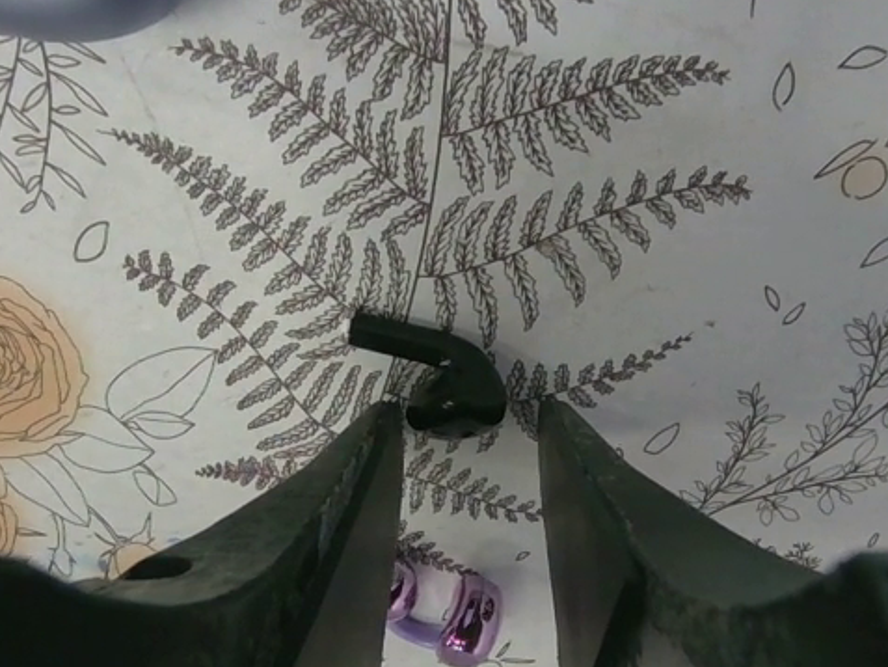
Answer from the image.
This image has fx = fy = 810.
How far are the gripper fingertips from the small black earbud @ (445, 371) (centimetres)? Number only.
1.2
